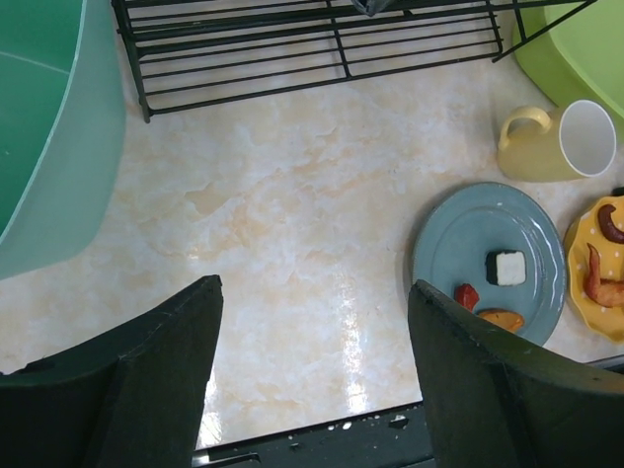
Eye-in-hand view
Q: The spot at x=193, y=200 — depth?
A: 16.5 inches
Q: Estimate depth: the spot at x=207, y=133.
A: 16.7 inches
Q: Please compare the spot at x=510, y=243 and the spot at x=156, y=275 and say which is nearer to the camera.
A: the spot at x=156, y=275
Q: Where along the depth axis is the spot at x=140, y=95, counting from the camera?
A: 15.4 inches
